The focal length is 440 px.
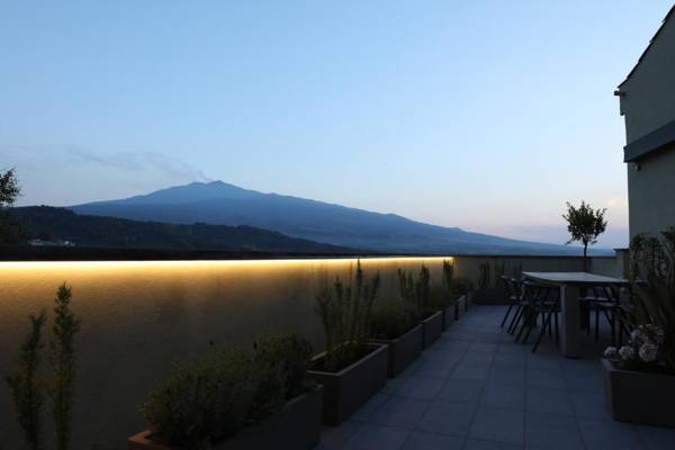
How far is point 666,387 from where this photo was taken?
348cm

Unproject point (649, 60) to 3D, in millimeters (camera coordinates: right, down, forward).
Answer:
(6588, -3478, 9258)

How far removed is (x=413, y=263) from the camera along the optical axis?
9000mm

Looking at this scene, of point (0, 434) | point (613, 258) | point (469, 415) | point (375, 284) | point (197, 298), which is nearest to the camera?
point (0, 434)

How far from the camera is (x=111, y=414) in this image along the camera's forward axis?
236 cm

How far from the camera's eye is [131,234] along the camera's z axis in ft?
58.7

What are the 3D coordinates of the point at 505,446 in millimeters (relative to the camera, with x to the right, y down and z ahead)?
(1205, 1584, 3143)

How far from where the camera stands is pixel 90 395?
2.23 m

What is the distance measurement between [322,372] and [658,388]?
8.85 ft

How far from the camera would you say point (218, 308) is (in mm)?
3215

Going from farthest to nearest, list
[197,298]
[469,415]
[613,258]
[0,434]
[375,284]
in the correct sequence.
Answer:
[613,258], [375,284], [469,415], [197,298], [0,434]

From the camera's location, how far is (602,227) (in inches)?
505

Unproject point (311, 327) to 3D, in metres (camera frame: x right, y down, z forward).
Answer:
(-0.28, 1.10, 4.70)

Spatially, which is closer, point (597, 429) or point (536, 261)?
point (597, 429)

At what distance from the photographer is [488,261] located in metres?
12.8

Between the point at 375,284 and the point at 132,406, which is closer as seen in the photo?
the point at 132,406

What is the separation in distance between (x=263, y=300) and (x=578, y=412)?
292cm

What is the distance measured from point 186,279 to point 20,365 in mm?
1363

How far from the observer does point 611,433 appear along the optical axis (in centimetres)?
335

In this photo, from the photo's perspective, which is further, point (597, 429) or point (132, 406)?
point (597, 429)

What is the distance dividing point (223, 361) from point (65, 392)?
0.85m

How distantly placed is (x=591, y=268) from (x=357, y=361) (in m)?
10.9

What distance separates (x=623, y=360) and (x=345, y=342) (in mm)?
2459
